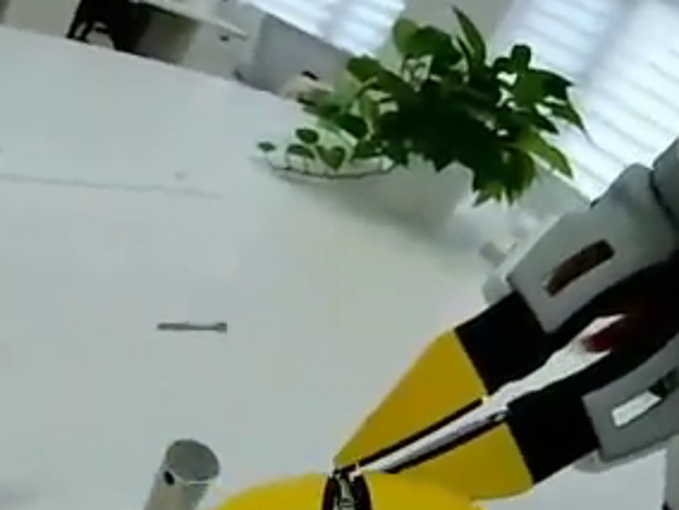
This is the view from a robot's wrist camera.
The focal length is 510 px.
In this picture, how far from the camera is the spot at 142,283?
Roughly 343 mm.
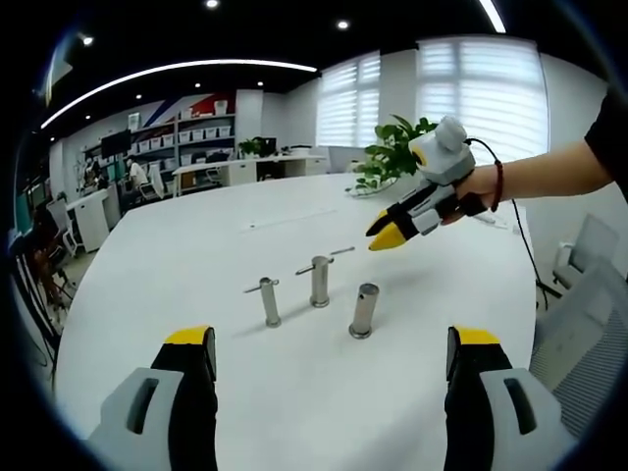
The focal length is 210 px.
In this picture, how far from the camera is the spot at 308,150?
Roughly 3838 mm.
